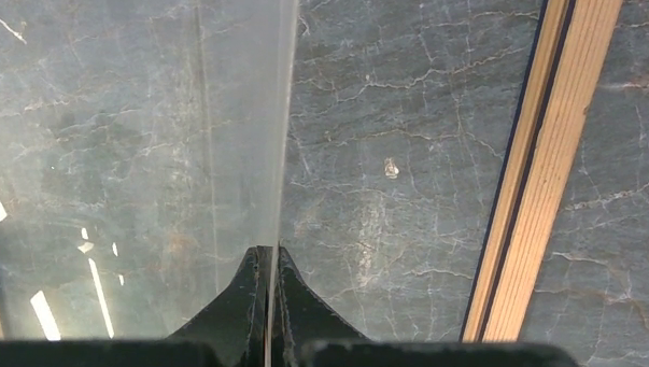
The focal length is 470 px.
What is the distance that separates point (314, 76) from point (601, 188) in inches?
5.43

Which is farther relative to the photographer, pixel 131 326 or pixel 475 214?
pixel 131 326

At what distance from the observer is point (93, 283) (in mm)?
279

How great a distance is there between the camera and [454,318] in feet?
0.829

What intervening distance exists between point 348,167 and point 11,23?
0.626 ft

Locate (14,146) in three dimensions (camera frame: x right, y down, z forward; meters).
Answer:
(-0.181, -0.022, 0.254)

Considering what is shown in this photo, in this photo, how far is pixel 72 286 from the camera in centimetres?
28.3

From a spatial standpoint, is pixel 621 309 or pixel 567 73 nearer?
pixel 567 73

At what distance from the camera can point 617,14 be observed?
196 millimetres

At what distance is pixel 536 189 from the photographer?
8.74 inches

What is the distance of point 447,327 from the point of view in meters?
0.255

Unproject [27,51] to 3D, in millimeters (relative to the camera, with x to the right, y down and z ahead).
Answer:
(-158, -71, 234)

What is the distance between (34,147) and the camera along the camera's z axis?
253mm

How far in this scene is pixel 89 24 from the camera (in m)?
0.225

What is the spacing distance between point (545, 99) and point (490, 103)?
0.022m

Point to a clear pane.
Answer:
(122, 158)

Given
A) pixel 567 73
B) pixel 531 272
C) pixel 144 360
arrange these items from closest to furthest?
pixel 144 360
pixel 567 73
pixel 531 272

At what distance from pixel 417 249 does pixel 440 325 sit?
0.048 meters
